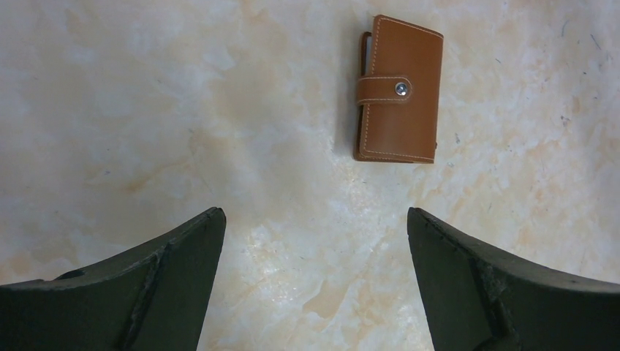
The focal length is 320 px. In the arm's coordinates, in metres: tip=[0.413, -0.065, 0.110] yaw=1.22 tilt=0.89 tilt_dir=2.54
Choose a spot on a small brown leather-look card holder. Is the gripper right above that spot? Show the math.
Small brown leather-look card holder: pixel (401, 47)
Going straight down, the gripper lands at: (279, 198)
Gap right in the image ≈ 0.088 m
Gap up in the image ≈ 0.115 m
Image right, in the arm's axes = (cos(yaw), sin(yaw)) = (cos(1.22), sin(1.22)) = (0.344, 0.939)
Image up, in the arm's axes = (-sin(yaw), cos(yaw)) = (-0.939, 0.344)
Move = gap right × image right + gap up × image up = 0.088 × (0.344, 0.939) + 0.115 × (-0.939, 0.344) = (-0.078, 0.122) m
Target = tip + move = (0.413, -0.065) + (-0.078, 0.122) = (0.335, 0.057) m
Distance to move = √((-0.078)² + 0.122²) = 0.145 m
Lined up (within 0.02 m)? 0.145 ≥ 0.02, so no
